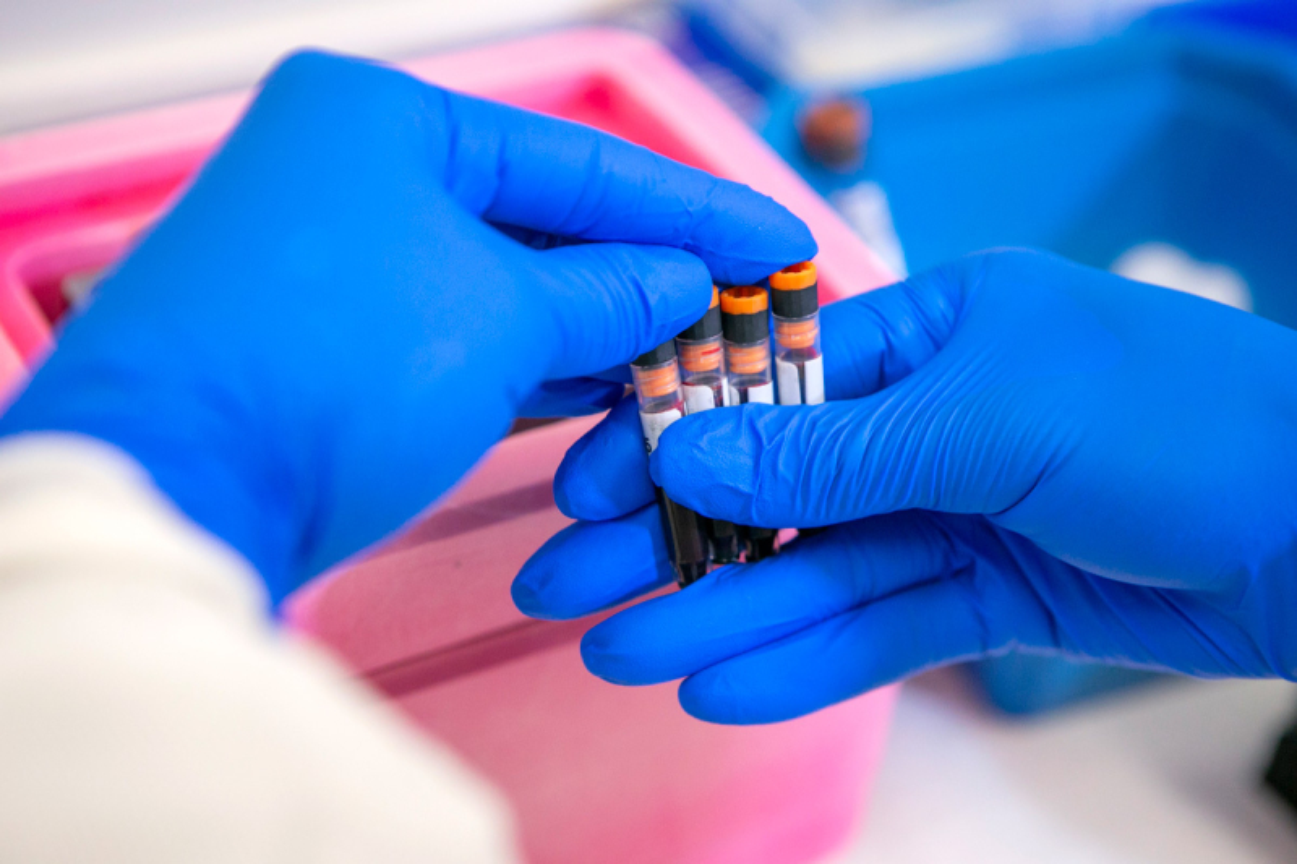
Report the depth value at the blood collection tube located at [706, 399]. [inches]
10 in.
